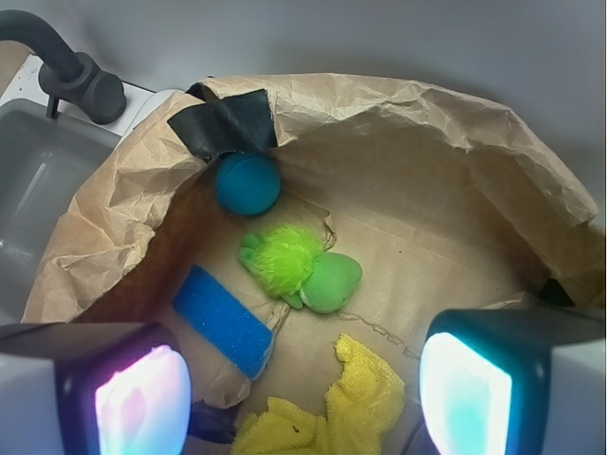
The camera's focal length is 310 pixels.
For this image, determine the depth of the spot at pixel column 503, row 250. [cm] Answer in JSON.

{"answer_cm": 19.7}

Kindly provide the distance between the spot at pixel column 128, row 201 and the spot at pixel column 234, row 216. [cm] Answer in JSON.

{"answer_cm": 10.6}

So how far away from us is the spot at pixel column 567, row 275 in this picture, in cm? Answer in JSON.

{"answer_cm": 14.2}

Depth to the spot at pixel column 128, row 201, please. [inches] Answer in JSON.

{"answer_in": 4.5}

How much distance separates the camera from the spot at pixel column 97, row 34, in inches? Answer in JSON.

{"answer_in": 8.9}

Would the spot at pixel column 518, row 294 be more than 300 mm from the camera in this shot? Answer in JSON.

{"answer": false}

